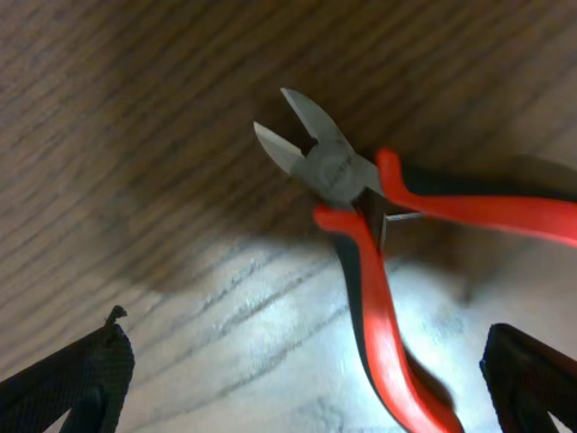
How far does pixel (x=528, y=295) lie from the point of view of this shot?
The depth is 0.10 m.

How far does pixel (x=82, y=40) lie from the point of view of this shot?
The depth is 0.10 m.

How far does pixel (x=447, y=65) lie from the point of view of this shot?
The depth is 0.09 m.

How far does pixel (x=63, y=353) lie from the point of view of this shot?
The depth is 0.08 m.

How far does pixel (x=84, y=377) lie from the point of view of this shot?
The depth is 0.08 m.

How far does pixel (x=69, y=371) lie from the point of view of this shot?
The depth is 0.08 m.

